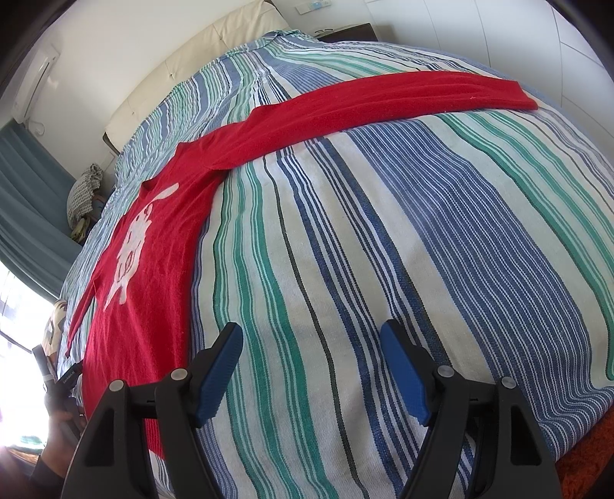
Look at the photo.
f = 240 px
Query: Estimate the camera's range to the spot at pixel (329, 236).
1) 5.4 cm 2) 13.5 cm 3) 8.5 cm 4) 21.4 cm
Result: 2) 13.5 cm
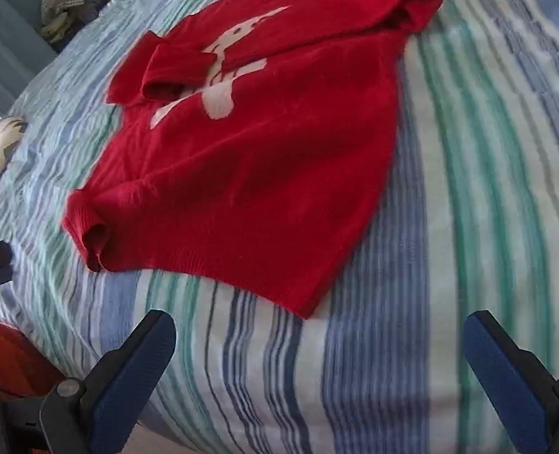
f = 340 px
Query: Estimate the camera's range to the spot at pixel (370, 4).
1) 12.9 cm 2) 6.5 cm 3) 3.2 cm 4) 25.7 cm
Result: 4) 25.7 cm
